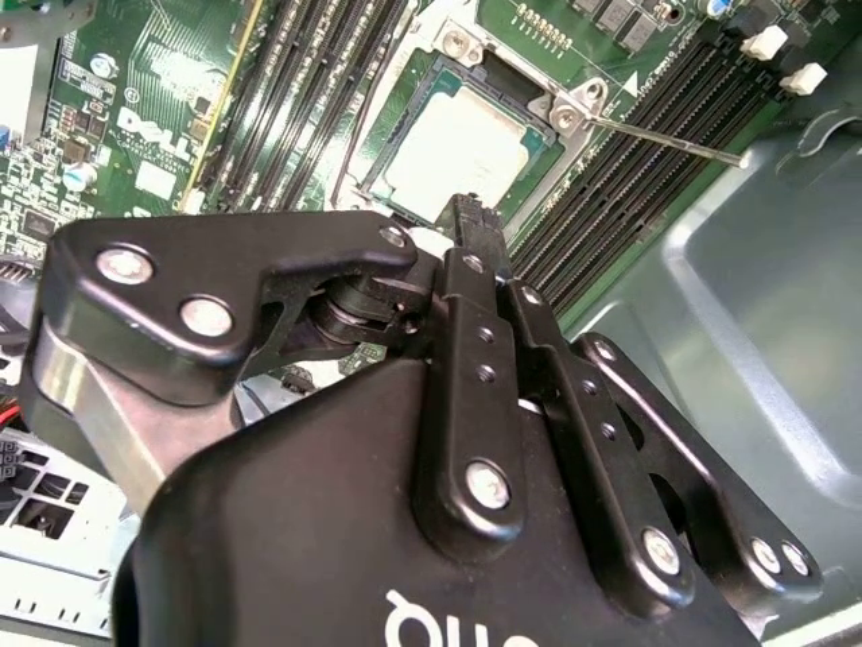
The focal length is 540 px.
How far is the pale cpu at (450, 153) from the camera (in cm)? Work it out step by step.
True size ≈ 4.7 cm
Endpoints: (402, 123), (509, 190)
Size in the image = √((509 − 402)² + (190 − 123)²) = 126 px
Depth = focal length × true size ÷ size in the image = 540 × 4.7 ÷ 126 = 20.1 cm
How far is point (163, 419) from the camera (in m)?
0.07
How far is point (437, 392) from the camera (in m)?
0.08
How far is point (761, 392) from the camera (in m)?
0.16
